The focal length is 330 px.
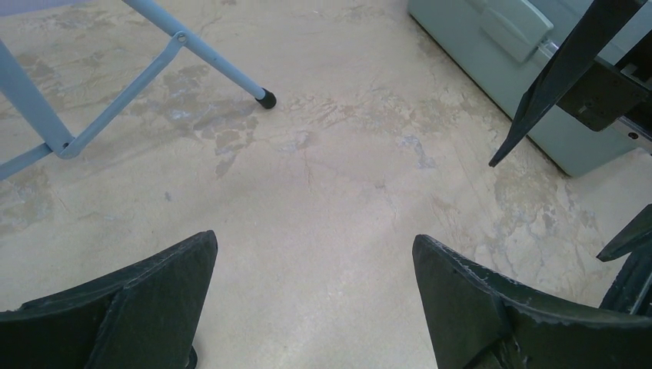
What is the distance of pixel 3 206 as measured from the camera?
0.29 meters

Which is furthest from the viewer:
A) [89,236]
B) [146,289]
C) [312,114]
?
[312,114]

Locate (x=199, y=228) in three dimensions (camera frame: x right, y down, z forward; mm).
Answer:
(-127, 41, 322)

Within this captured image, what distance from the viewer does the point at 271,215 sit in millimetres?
344

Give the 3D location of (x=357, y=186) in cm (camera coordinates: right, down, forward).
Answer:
(3.2, 0.0, 38.4)

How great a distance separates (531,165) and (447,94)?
0.16 m

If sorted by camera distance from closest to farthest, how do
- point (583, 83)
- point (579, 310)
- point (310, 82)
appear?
1. point (579, 310)
2. point (583, 83)
3. point (310, 82)

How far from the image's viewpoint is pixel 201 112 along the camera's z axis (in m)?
0.39

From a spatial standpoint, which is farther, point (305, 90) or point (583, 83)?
point (305, 90)

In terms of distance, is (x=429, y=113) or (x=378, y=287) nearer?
(x=378, y=287)

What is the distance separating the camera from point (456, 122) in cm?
47.3

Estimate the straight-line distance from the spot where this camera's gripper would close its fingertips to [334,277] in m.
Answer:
0.19

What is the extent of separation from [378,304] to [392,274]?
0.03 meters

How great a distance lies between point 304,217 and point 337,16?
373 millimetres

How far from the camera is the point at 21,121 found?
1.116ft

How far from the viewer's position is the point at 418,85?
498 millimetres

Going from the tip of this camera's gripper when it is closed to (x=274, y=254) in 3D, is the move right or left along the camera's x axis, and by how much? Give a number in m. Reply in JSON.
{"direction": "left", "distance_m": 0.047}

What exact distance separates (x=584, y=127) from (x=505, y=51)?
142 millimetres

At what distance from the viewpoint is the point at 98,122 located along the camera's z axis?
280 millimetres

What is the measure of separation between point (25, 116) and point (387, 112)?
0.37 meters

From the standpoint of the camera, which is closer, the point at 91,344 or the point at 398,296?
the point at 91,344

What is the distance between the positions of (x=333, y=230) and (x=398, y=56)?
1.066 ft

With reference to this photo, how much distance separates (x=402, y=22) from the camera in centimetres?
57.8

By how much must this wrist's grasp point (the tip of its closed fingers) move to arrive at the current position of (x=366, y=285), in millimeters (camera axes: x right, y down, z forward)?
(43, 74, 179)

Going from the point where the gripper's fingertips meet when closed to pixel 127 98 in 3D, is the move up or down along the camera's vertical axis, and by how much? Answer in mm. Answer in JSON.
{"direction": "up", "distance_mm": 98}

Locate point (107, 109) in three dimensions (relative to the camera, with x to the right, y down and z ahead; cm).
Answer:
(-18.8, -6.5, 27.7)

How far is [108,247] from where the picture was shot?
0.972 ft
